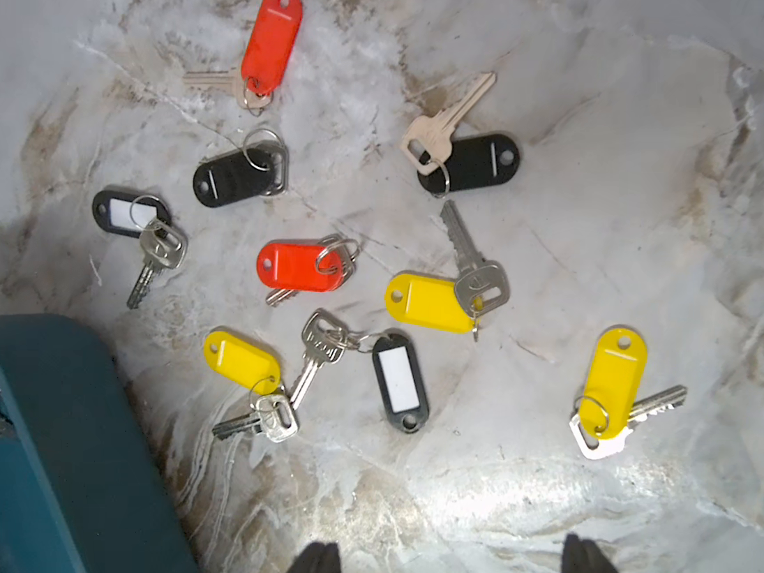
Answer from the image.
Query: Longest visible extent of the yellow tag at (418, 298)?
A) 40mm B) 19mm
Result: A
